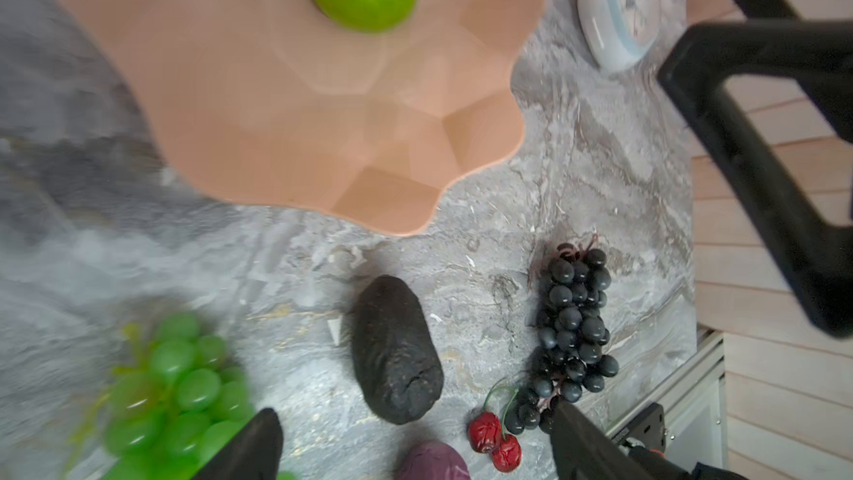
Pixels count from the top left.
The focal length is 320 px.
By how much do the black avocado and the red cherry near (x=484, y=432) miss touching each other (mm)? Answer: 90 mm
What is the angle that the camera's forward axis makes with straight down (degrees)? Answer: 31 degrees
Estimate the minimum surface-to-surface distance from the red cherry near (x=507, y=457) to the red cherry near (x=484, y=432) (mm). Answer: 12 mm
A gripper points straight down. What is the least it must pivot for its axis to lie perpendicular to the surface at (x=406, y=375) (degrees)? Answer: 4 degrees
